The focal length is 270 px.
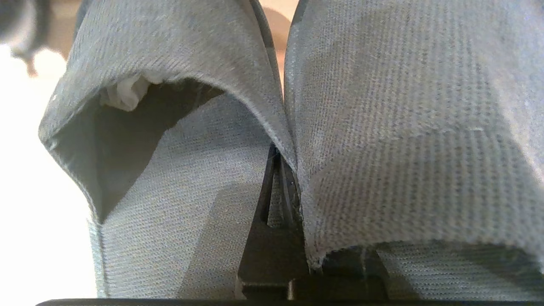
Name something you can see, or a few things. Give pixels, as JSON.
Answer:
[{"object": "slippers", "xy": [340, 127]}]

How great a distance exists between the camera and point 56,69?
313mm

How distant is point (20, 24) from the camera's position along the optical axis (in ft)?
0.96

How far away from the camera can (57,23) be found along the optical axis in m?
0.31
